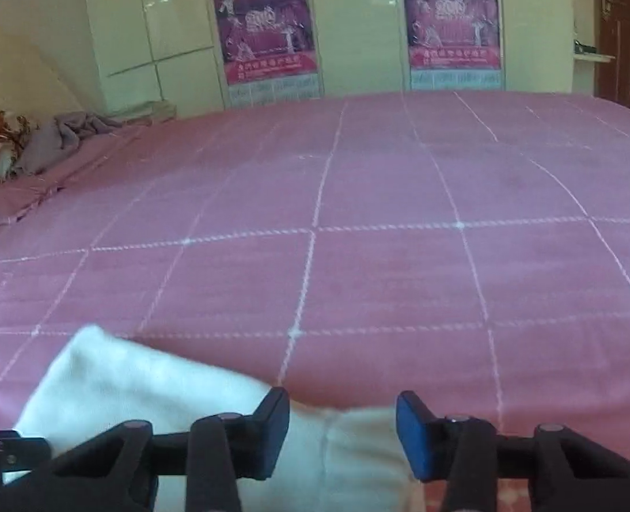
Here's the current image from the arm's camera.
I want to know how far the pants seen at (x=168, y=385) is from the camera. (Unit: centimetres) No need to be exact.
27 centimeters

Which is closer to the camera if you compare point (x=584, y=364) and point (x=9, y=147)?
point (x=584, y=364)

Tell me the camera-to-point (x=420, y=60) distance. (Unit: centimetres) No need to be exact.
161 centimeters

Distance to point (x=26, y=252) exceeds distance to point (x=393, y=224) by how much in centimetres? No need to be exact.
12 centimeters

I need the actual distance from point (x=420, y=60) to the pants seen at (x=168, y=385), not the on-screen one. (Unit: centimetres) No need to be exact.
170 centimeters

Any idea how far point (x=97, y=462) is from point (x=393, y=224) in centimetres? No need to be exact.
41 centimeters

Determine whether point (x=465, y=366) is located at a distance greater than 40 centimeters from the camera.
no

